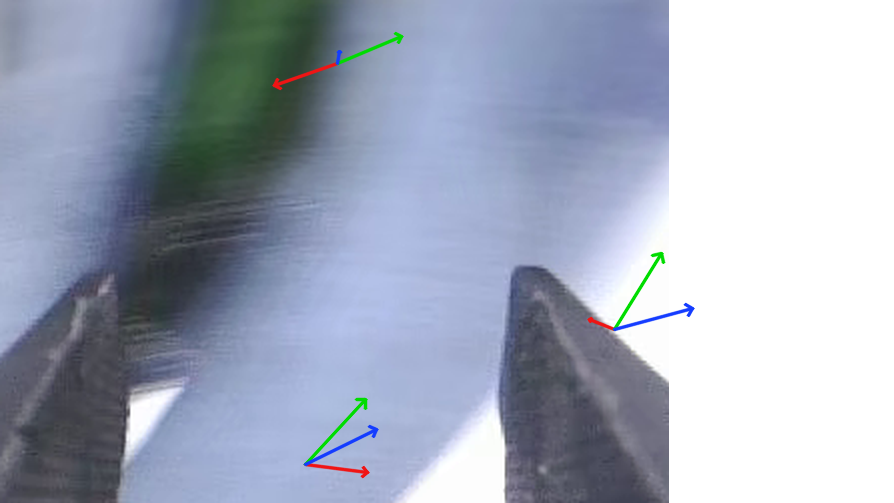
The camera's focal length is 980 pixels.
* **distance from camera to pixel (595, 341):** 10.1 centimetres
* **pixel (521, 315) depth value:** 11.1 centimetres
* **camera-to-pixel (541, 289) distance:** 11.1 centimetres
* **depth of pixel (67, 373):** 9.5 centimetres
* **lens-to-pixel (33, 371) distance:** 9.3 centimetres
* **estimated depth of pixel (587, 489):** 9.1 centimetres
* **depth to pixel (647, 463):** 8.1 centimetres
